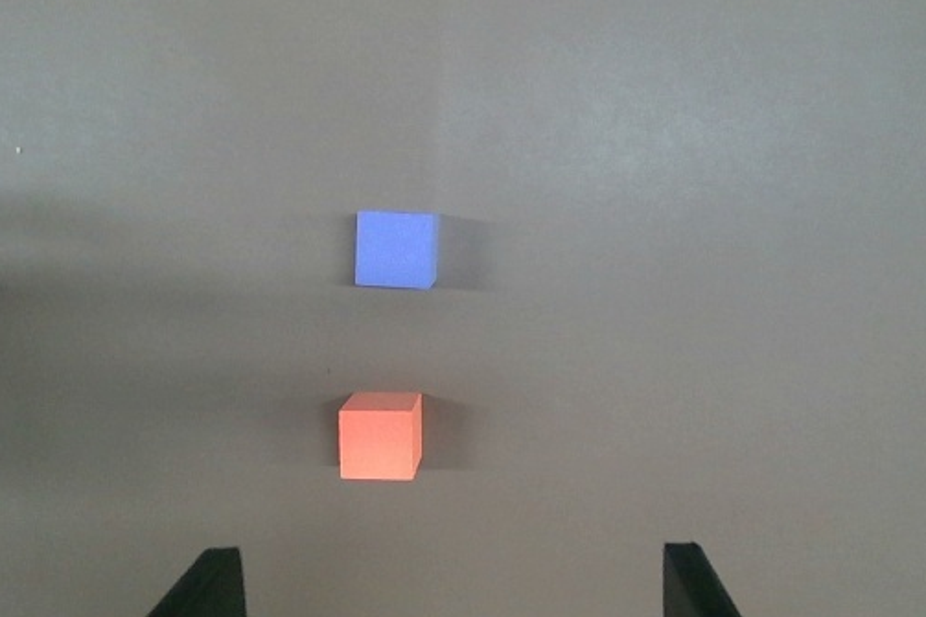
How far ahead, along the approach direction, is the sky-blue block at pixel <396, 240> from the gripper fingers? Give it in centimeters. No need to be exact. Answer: 42 cm.
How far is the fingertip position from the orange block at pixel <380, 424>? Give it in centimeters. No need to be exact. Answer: 44 cm.
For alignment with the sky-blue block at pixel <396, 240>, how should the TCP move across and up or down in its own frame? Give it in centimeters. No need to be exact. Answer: Left 7 cm, then up 6 cm.
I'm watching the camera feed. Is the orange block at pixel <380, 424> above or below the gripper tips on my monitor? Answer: Above.
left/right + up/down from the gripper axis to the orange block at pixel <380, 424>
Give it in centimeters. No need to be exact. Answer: Left 9 cm, then down 10 cm.
